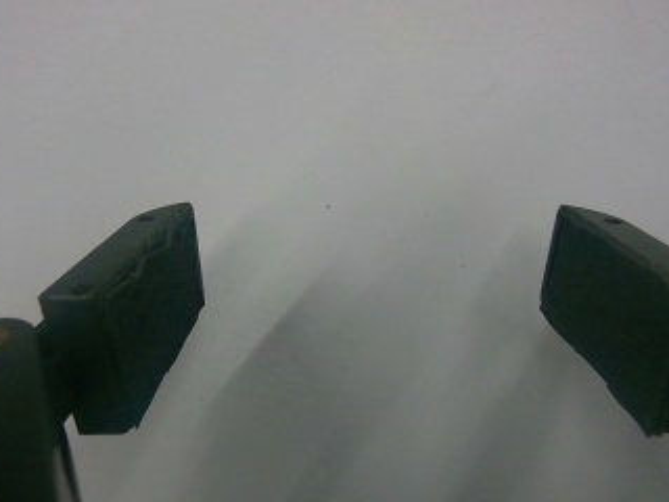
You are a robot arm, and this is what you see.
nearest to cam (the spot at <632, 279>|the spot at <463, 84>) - the spot at <632, 279>
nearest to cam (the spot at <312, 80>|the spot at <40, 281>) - the spot at <40, 281>
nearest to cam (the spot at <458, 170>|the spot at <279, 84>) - the spot at <458, 170>
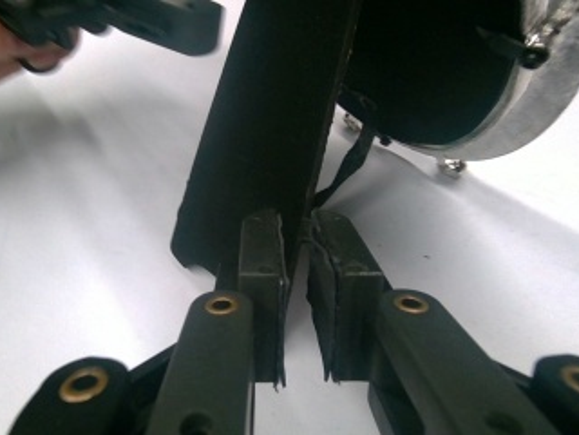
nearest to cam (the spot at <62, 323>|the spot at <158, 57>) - the spot at <62, 323>
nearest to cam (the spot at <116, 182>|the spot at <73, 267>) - the spot at <73, 267>
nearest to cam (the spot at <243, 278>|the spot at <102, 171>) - the spot at <243, 278>
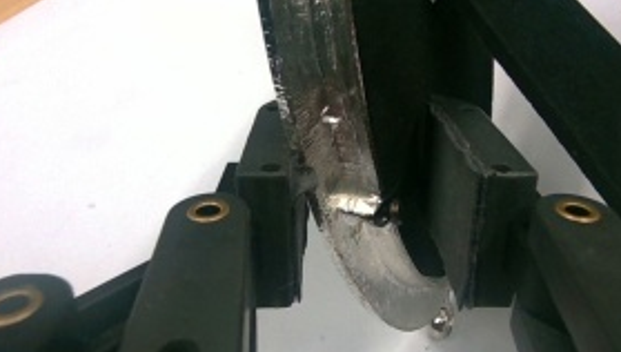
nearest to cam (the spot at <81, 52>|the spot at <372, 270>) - the spot at <372, 270>
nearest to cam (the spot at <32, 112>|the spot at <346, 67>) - the spot at <346, 67>
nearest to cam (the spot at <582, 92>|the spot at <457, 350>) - the spot at <582, 92>
